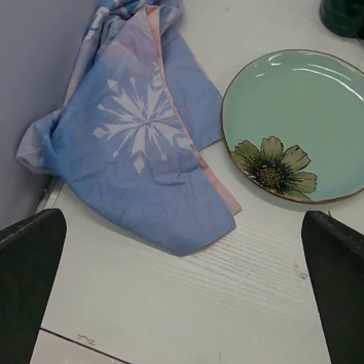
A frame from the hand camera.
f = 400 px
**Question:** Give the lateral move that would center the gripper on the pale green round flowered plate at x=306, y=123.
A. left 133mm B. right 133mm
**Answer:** B.

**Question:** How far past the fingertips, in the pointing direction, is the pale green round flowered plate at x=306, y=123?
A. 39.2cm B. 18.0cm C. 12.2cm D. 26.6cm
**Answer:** D.

